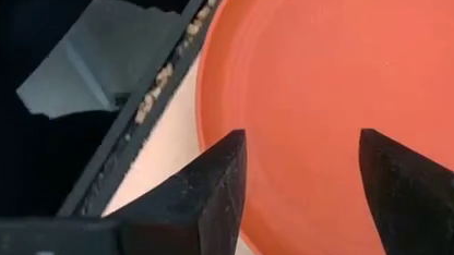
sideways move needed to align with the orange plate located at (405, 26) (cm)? 5.6 cm right.
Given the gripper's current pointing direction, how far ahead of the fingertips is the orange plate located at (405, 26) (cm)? Approx. 8.3 cm.
